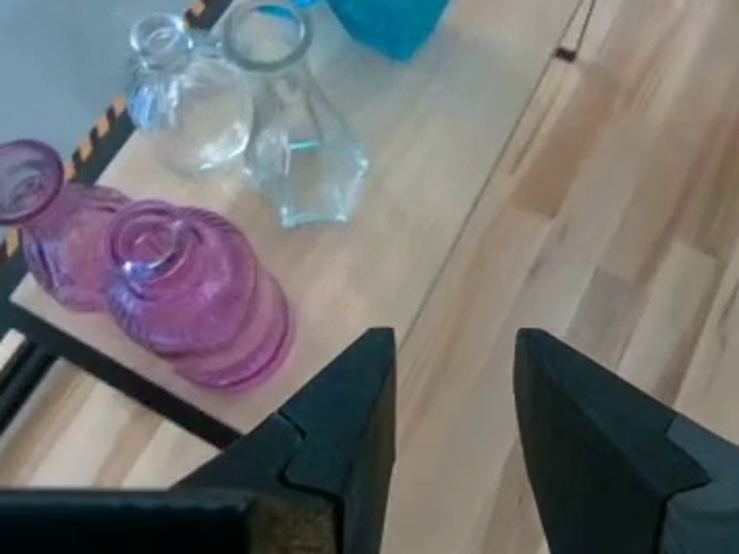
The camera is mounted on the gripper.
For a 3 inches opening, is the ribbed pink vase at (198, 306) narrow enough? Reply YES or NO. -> YES
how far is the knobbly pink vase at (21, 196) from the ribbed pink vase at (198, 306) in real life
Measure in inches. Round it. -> 3 inches
